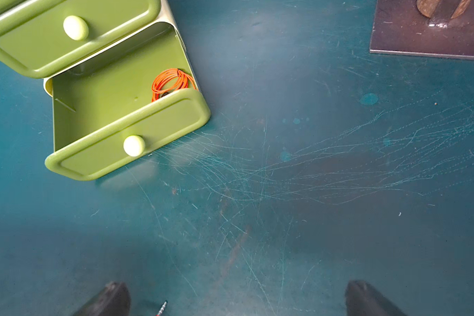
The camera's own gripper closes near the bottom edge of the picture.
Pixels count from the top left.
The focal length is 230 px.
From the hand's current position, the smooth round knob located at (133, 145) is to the left.
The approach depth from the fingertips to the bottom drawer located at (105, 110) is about 300 mm.
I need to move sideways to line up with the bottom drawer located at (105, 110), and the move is 199 mm to the left.
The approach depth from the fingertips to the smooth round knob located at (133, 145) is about 200 mm.
